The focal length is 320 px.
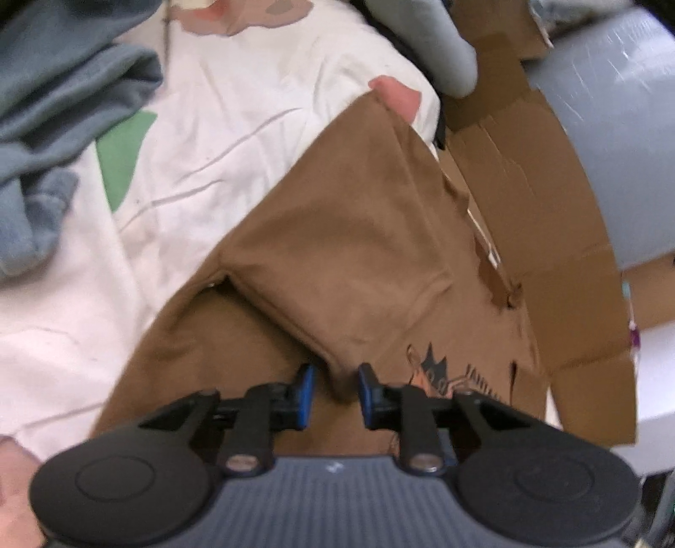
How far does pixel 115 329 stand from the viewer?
10.8 centimetres

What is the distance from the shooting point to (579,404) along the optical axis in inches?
18.77

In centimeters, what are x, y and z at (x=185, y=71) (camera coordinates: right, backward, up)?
(-9.7, -14.9, 15.0)

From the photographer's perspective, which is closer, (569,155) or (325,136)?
(325,136)

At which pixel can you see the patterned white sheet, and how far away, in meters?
(220, 139), 0.161 meters

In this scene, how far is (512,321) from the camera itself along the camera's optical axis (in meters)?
0.391

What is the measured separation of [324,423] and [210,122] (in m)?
0.190

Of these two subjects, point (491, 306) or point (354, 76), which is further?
point (491, 306)

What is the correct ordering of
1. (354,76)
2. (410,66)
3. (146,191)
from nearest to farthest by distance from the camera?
(146,191)
(354,76)
(410,66)

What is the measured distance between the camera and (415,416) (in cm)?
8.2

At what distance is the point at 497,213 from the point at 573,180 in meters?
0.163

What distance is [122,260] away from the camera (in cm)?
11.2

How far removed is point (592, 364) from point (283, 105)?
2.140ft

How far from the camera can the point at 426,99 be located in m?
0.289

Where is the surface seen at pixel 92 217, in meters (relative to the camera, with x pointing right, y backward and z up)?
(-0.105, -0.103, 0.035)

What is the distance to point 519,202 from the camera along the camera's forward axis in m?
0.460

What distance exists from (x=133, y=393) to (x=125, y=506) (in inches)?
3.17

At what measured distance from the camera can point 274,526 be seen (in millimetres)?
40

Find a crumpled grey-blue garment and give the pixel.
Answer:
(55, 139)
